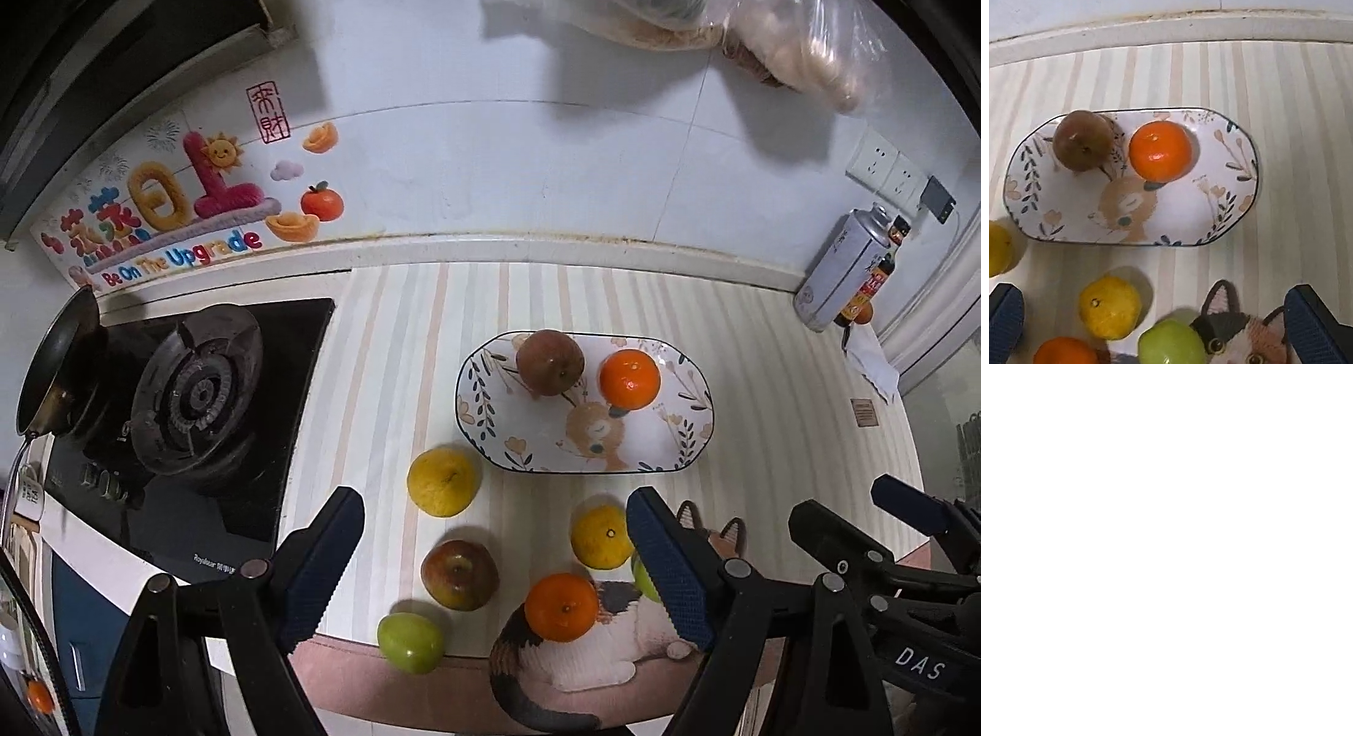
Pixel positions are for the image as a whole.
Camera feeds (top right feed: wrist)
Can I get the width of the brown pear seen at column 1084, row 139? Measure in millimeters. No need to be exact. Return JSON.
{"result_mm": 64}

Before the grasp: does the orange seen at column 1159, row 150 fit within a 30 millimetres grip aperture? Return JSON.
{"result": false}

